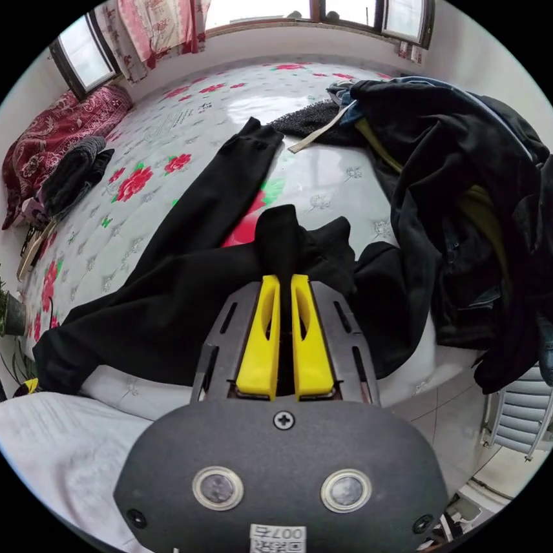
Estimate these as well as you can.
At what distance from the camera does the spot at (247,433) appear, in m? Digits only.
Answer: 0.040
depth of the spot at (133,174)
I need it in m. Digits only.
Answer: 0.458
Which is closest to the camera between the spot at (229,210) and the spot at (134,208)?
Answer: spot at (229,210)
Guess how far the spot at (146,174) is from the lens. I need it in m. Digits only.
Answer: 0.438
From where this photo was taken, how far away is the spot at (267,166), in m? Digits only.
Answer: 0.370
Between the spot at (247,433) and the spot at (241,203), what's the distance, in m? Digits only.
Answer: 0.357
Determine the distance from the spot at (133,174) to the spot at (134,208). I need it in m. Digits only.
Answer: 0.209
